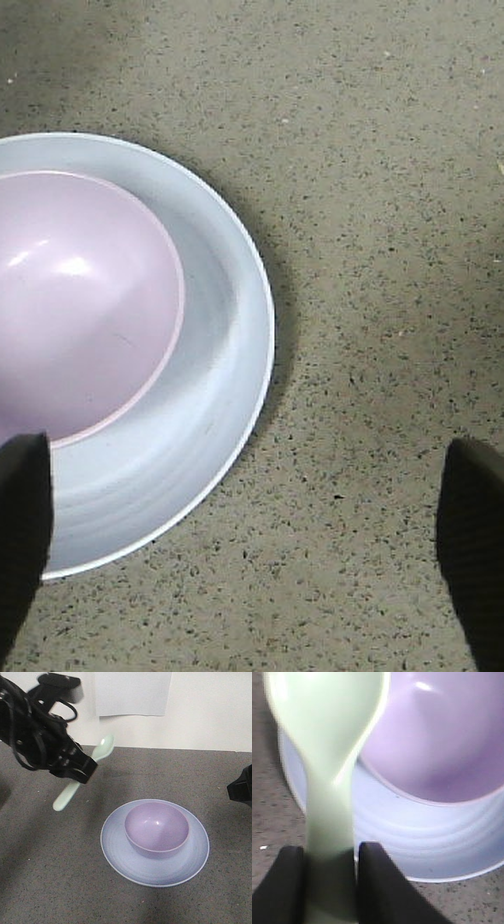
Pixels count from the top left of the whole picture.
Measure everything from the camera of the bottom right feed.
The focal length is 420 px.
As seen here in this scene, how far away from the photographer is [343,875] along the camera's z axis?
115 millimetres

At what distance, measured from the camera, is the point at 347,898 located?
11.4 centimetres

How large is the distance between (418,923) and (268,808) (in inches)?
10.06

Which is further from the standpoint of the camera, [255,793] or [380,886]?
[255,793]

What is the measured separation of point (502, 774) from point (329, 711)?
0.694ft

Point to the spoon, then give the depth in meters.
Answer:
(325,674), 0.127 meters

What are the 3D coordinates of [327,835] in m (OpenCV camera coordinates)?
(-0.014, 0.010, 0.117)

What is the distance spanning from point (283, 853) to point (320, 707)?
4.7 centimetres

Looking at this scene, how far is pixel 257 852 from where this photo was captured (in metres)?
0.31

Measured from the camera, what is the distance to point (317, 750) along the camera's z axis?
0.409ft

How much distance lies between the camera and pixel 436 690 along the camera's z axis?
1.106ft

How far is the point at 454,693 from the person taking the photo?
1.111ft

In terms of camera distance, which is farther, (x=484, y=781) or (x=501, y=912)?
(x=501, y=912)

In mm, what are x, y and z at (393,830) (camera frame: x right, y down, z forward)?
(11, 24, 317)

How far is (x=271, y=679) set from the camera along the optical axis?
0.12 m

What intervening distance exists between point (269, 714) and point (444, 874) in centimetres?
18.0

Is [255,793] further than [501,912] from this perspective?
No

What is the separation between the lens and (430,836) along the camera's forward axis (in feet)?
1.06
